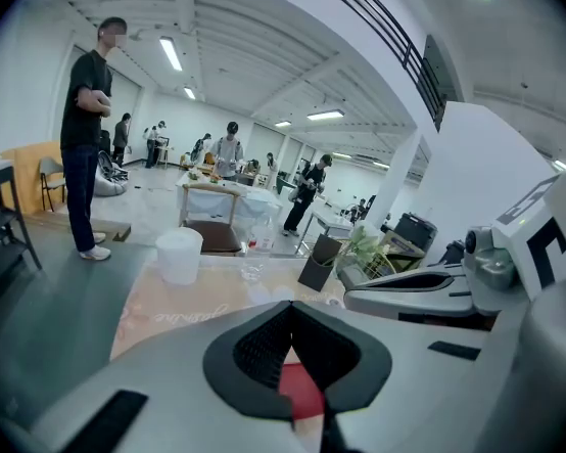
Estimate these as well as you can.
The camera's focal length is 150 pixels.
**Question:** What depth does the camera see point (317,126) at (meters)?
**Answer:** 4.288m

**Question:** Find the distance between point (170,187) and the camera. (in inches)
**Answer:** 120.1in

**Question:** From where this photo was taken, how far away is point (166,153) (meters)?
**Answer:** 4.019m

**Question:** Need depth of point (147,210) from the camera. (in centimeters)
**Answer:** 203.6cm

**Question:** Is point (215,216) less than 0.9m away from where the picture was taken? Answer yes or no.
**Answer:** no

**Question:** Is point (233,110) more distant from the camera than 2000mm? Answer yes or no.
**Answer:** yes

